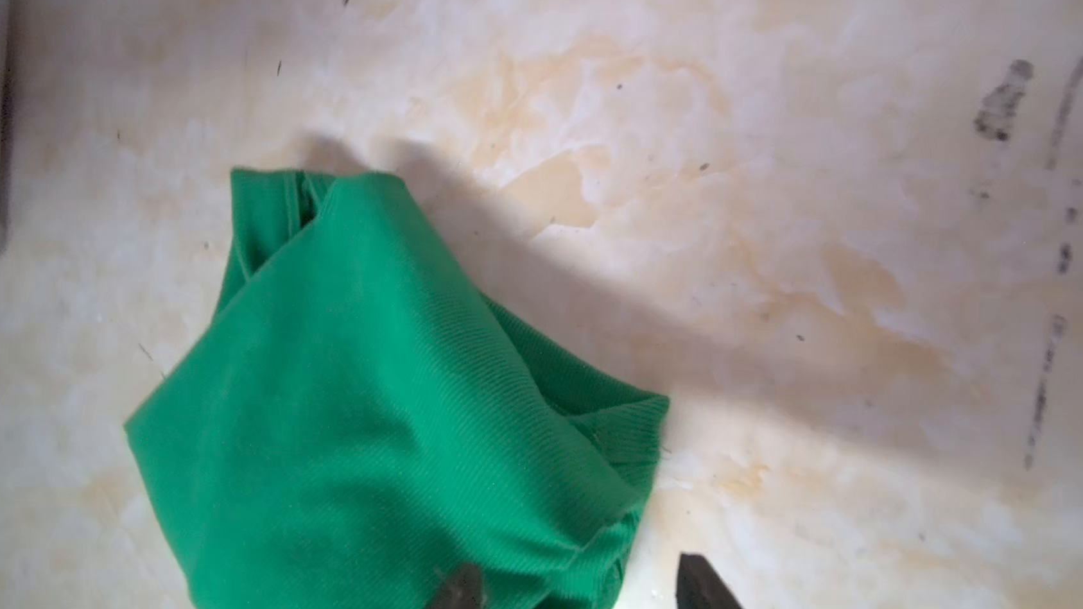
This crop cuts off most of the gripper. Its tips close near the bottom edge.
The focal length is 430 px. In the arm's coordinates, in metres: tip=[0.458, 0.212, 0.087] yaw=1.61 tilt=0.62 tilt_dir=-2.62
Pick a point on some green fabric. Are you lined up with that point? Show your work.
Green fabric: pixel (370, 437)
Spot straight below the gripper: (617, 530)
Error right in the image ~ -0.079 m
Error up in the image ~ 0.027 m
Image right, in the arm's axes = (cos(yaw), sin(yaw)) = (cos(1.61), sin(1.61)) = (-0.039, 0.999)
Image up, in the arm's axes = (-sin(yaw), cos(yaw)) = (-0.999, -0.039)
Move = error right * image right + error up * image up = -0.079 * (-0.039, 0.999) + 0.027 * (-0.999, -0.039) = (-0.024, -0.080) m
Target = tip + move = (0.458, 0.212) + (-0.024, -0.080) = (0.434, 0.132) m
Distance to move = sqrt((-0.024)**2 + (-0.080)**2) = 0.084 m
Lined up (within 0.02 m)? 0.084 >= 0.02, so no
